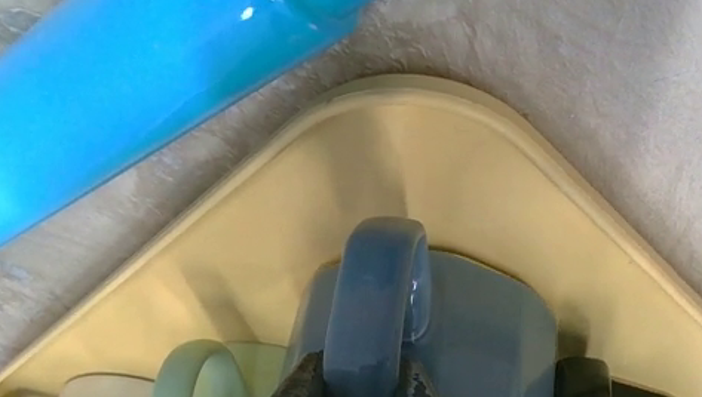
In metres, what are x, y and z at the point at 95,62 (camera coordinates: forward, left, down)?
(0.117, 0.044, -0.023)

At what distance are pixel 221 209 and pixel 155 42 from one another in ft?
0.254

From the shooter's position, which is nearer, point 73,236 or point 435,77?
point 435,77

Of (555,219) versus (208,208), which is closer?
(555,219)

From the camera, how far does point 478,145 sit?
0.483 ft

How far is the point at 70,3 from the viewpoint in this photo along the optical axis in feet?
0.392

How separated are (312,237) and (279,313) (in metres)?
0.046

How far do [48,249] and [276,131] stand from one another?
0.112 metres

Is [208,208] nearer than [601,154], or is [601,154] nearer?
[601,154]

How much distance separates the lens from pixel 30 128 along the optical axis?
0.427 feet

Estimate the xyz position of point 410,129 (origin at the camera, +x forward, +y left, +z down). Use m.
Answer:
(0.148, -0.014, -0.015)

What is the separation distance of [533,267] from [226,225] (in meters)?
0.088

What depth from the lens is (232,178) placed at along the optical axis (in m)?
0.166

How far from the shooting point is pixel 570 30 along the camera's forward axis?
12.4 cm

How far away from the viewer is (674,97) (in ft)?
0.424

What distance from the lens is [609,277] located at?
17.0 cm

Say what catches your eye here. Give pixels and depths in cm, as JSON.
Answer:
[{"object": "blue tube", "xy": [101, 67], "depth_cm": 11.7}, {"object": "grey-blue mug", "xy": [487, 347], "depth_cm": 15.8}, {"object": "yellow tray", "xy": [591, 243], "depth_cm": 16.2}]

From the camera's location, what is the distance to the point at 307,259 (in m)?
0.192
